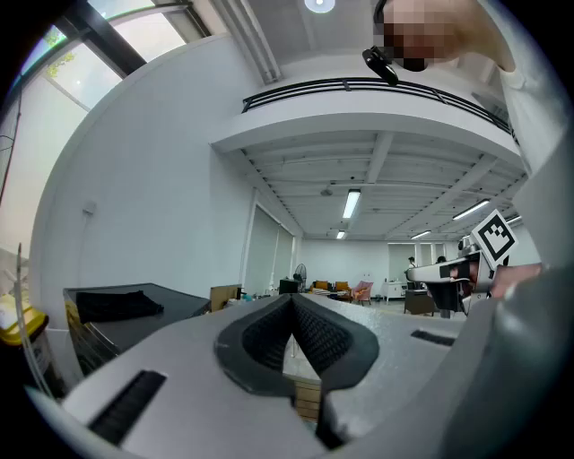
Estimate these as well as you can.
Checking: how far is point <352, 237> from my camera right now? In metres, please. Round it. Digits only.
Answer:
5.6
How far from the camera would you say point <283, 142> is? In metres, please. Round it. Digits only.
Answer:
1.7
What distance is there between point <283, 142> and point <369, 160>? In metres, please. Round it. Digits only.
Answer:
1.3
